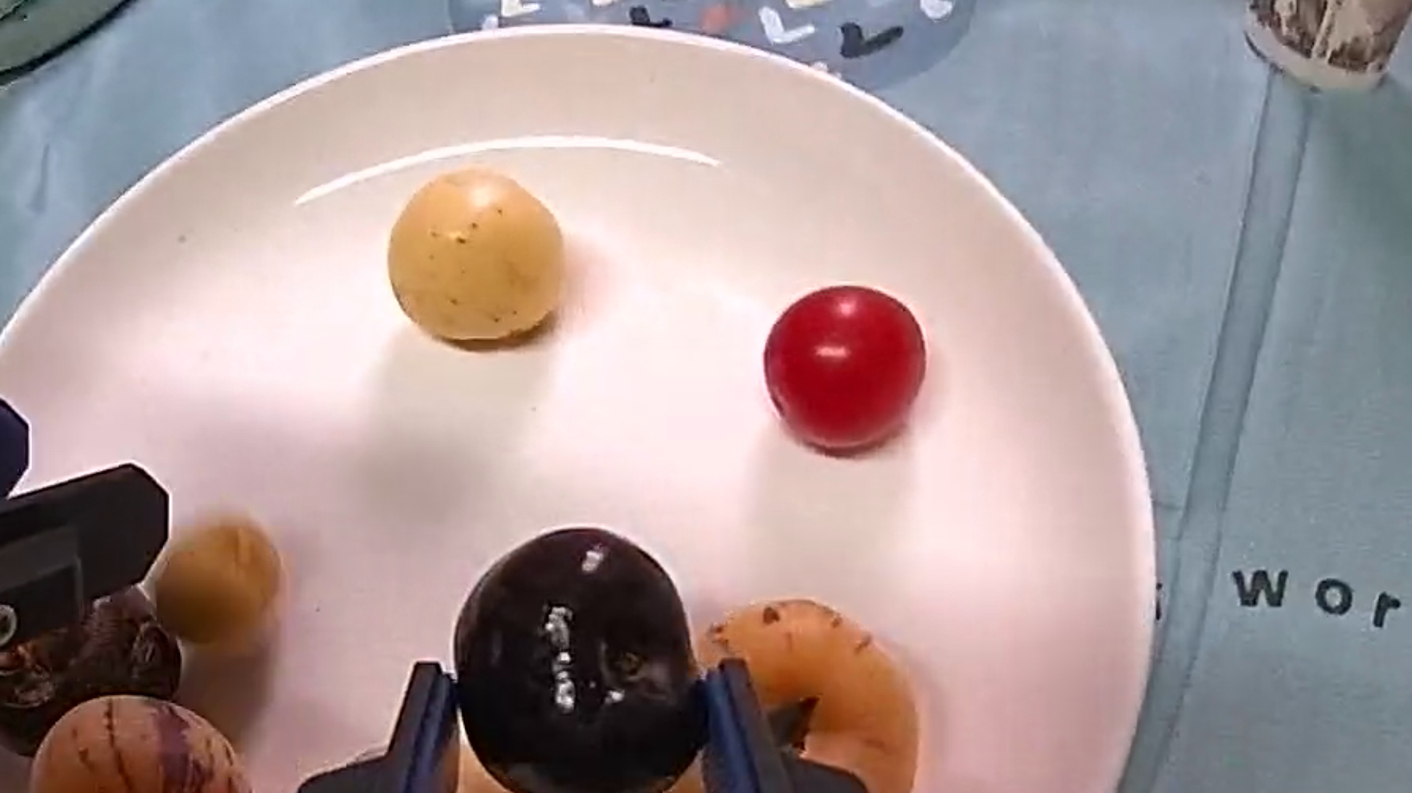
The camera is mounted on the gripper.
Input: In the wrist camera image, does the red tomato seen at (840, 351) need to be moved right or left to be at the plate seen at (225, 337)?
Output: left
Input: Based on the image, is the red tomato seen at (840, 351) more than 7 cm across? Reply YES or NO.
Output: NO
